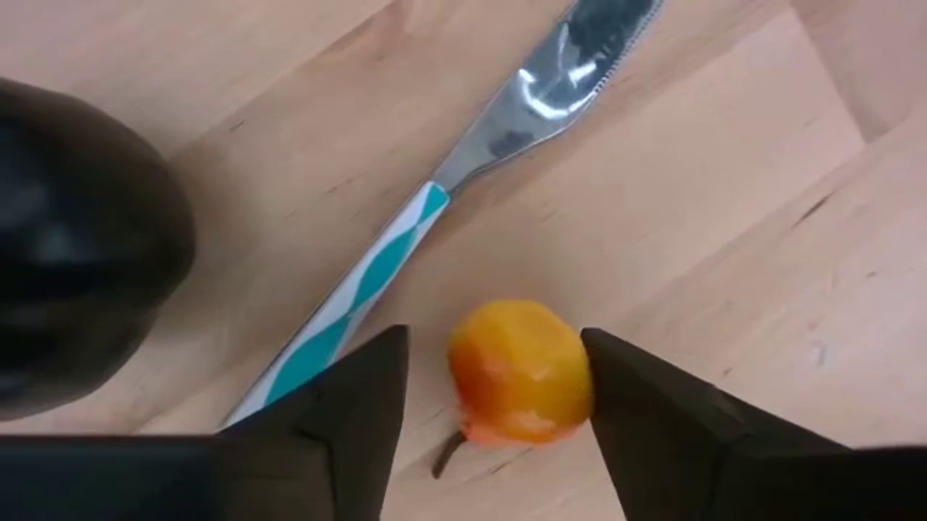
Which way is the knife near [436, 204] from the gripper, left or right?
left
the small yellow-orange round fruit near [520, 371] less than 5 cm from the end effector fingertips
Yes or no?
yes
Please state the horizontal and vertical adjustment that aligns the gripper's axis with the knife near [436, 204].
1.6 cm to the left and 3.2 cm up
